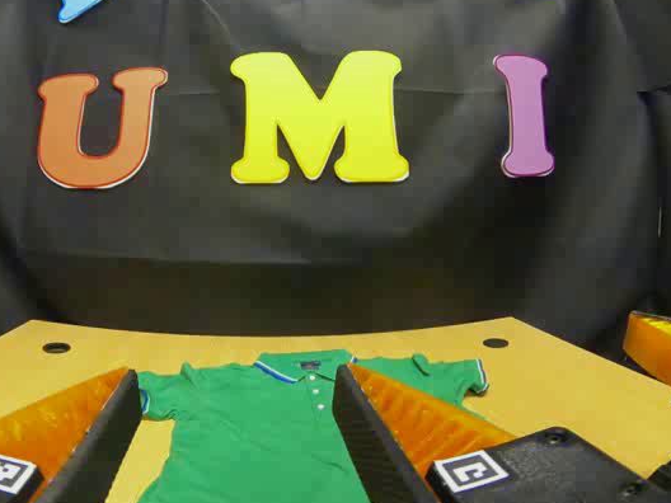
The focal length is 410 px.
**Determine the distance from the green polo shirt near (x=257, y=483) to the collar near (x=305, y=363).
a. 169 mm
b. 319 mm**
b

**Say how far the spot at (x=477, y=230) is from the spot at (x=48, y=365).
a. 111 mm
b. 425 mm
c. 832 mm
d. 217 mm**
c

**For this image, determine the depth of the green polo shirt near (x=257, y=483).
a. 623 mm
b. 342 mm**
b

**Check whether the distance from the camera to the collar near (x=305, y=363) exceeds 330 mm.
a. No
b. Yes**
b

